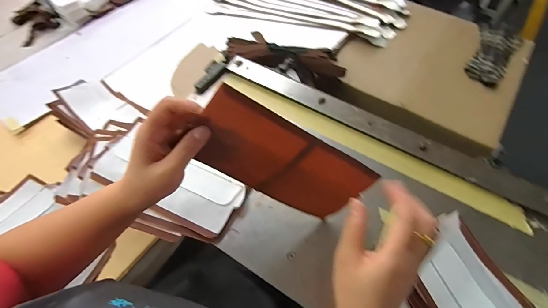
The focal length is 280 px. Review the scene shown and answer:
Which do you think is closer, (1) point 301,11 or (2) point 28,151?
(2) point 28,151

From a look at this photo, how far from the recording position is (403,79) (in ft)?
2.56

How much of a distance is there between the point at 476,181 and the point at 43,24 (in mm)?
1245

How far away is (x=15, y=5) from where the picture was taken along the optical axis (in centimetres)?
100.5

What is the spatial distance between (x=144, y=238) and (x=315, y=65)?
55.0 cm

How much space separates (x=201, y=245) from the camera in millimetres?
599

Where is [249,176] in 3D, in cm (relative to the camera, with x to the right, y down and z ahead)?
(-2.8, 2.5, 31.4)

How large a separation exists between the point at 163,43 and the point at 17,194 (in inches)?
22.51

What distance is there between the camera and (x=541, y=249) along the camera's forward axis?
0.37m

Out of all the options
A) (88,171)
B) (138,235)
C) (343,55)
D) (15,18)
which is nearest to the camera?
(88,171)

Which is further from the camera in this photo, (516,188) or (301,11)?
(301,11)

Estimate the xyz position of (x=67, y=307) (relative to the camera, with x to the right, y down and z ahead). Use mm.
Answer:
(-168, 124, 225)

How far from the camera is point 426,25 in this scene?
84.7cm

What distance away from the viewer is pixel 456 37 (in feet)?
2.66

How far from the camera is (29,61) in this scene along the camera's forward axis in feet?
2.71

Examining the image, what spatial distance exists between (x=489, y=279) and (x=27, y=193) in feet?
2.47

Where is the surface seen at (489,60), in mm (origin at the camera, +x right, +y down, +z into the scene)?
(595, -258, 763)

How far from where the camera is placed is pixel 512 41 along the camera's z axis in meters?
0.82

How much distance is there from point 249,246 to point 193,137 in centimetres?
19.6

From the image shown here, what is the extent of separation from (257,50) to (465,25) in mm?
636

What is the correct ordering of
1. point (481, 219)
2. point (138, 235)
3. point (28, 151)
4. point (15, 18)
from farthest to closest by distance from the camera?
point (15, 18) > point (28, 151) > point (138, 235) > point (481, 219)

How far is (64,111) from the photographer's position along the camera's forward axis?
0.60 meters

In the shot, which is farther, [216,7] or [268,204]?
[216,7]
